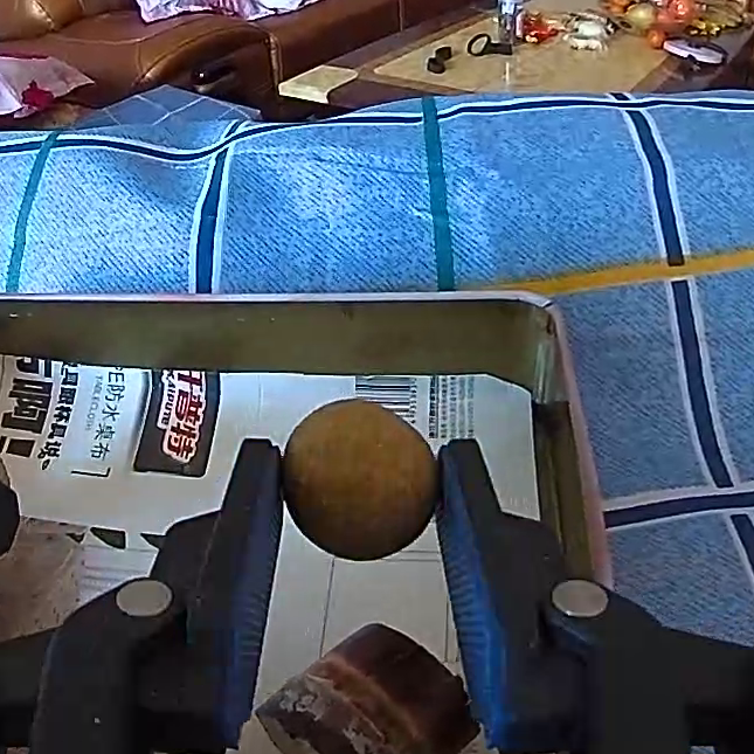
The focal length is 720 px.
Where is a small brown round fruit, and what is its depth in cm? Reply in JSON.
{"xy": [359, 469], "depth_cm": 11.0}
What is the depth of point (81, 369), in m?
0.223
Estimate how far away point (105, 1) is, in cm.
209.4
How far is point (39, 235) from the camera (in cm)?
25.4
